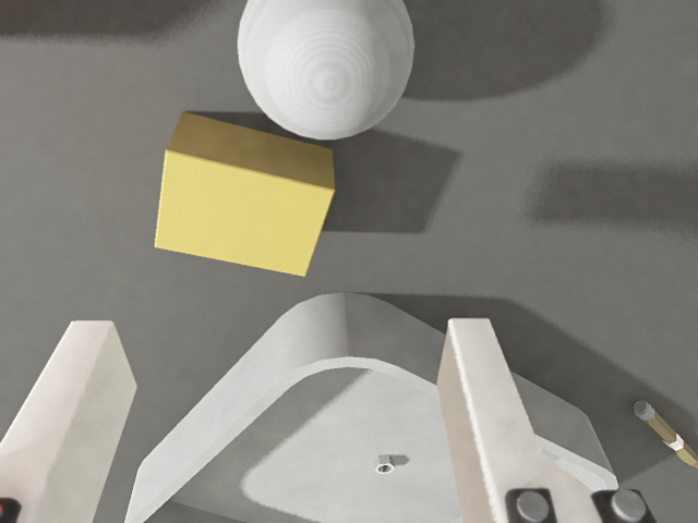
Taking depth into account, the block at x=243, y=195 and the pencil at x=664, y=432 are 25.1 centimeters apart.
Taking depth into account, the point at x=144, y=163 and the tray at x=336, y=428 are 15.8 centimeters apart.
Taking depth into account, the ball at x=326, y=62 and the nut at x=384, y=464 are 22.3 centimeters apart.
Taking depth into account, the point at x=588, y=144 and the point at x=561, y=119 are 1.5 centimeters apart.
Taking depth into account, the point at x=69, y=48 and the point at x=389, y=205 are 10.7 centimeters apart.
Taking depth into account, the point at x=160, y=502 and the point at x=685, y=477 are 29.8 centimeters apart.
